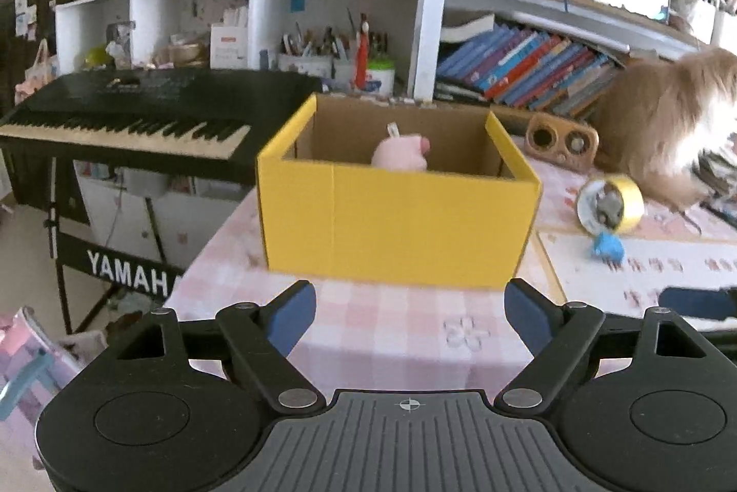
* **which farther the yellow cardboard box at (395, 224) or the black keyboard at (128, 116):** the black keyboard
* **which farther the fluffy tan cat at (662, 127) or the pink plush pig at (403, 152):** the fluffy tan cat
